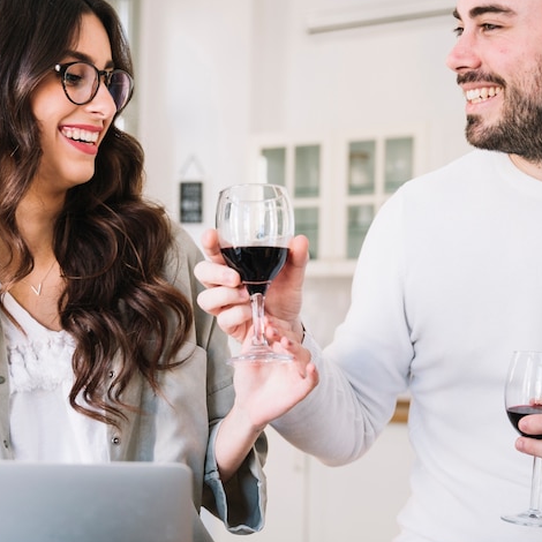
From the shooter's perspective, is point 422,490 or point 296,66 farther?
point 296,66

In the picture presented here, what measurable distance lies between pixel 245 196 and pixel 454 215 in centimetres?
54

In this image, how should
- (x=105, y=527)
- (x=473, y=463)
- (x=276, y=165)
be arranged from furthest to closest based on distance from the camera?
(x=276, y=165), (x=473, y=463), (x=105, y=527)

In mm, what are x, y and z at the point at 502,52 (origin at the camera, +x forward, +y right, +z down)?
(1640, 405, -382)

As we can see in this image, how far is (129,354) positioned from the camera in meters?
1.61

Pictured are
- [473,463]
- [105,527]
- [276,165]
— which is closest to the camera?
[105,527]

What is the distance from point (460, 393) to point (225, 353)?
1.47 ft

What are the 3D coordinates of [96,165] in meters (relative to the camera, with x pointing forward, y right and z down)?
(1.83, -0.34, -0.21)

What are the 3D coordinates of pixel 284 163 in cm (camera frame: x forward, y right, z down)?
(450, 6, -52)

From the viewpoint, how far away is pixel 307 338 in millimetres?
1440

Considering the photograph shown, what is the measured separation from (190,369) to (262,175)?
2.97 metres

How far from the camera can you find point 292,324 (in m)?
1.37

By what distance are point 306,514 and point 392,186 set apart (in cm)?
151

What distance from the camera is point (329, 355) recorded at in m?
1.64

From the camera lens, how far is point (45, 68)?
1642mm

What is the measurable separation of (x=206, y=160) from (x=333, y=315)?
1.05m

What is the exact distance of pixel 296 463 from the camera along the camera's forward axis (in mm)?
3915

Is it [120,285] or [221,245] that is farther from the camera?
[120,285]

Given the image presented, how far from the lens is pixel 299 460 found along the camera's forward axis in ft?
12.8

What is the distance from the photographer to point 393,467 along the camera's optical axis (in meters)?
3.71

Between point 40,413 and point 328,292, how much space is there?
10.2 feet

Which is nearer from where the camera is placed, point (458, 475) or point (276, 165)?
point (458, 475)

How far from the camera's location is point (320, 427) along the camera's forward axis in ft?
4.87
